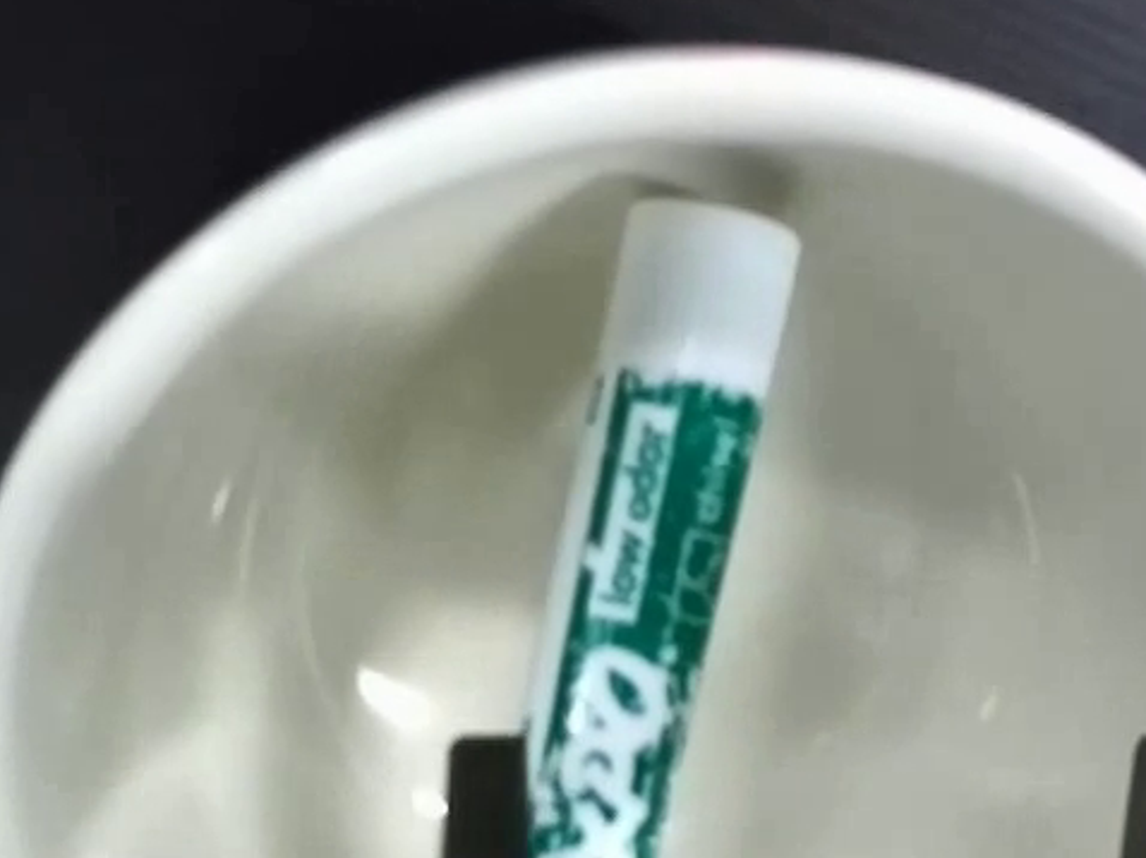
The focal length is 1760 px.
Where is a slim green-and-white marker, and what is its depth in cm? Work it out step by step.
Position in the image: (708, 257)
Opposite edges: (552, 594), (707, 628)
Apparent size = sqrt((707 - 552)^2 + (628 - 594)^2) = 159 px
Physical size ≈ 1.4 cm
Distance from the camera = focal length * physical size / apparent size = 1760 * 1.4 / 159 = 15.5 cm
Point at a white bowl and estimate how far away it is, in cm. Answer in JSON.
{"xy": [1058, 509], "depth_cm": 19.3}
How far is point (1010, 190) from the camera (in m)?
0.14
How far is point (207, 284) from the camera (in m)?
0.14
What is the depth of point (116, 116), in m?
0.18
